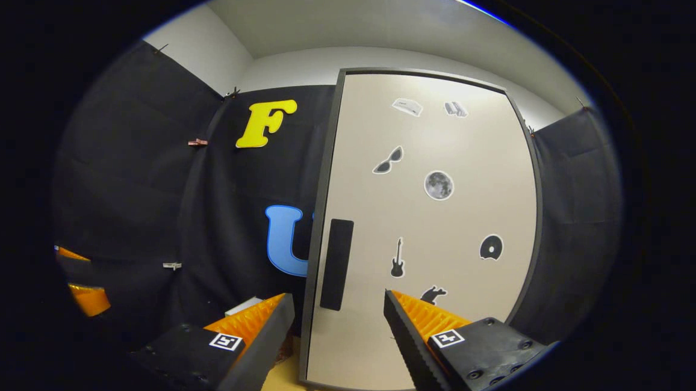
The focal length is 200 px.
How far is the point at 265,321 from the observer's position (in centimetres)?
8.7

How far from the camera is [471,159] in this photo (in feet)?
0.855

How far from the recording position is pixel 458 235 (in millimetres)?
242

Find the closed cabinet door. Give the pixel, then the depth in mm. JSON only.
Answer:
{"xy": [430, 225], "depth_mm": 252}

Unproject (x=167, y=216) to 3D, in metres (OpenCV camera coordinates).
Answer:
(-0.887, 0.103, 0.637)

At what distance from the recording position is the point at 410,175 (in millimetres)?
273

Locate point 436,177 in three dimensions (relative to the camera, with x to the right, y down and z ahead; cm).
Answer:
(13.2, -3.1, 26.5)

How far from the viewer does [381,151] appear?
0.948 feet

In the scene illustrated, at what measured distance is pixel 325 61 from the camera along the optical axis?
3.547ft

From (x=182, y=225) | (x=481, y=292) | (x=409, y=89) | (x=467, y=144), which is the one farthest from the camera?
(x=182, y=225)

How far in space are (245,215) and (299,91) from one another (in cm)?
78.2

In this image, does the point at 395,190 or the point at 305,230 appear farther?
the point at 305,230

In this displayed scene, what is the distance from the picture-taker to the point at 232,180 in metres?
0.807

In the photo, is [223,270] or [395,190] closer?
[395,190]

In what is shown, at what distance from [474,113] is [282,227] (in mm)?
773

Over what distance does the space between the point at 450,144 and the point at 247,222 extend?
2.698 ft

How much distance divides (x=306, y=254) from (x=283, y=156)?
49.5 cm

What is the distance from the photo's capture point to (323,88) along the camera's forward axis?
87.8cm
